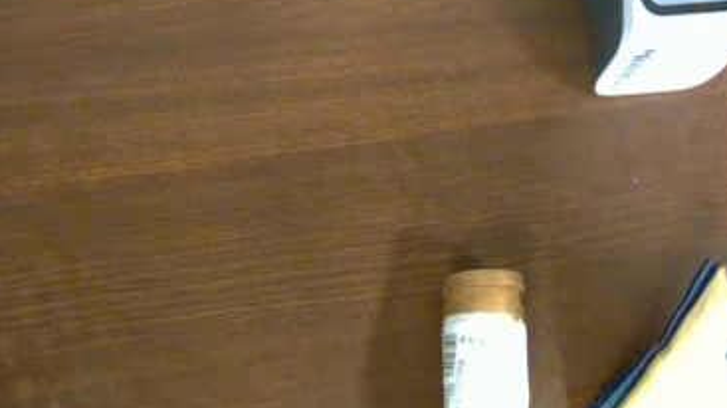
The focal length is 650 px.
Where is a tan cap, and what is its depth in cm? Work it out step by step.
Position in the image: (482, 292)
Edge pixels: (444, 294), (521, 294)
Apparent size = 521 - 444 = 77 px
Actual size ~ 4.4 cm
Distance = focal length * actual size / apparent size = 650 * 4.4 / 77 = 37.1 cm
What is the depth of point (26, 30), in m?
0.432
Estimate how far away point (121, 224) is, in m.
0.417
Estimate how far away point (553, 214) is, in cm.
43.9
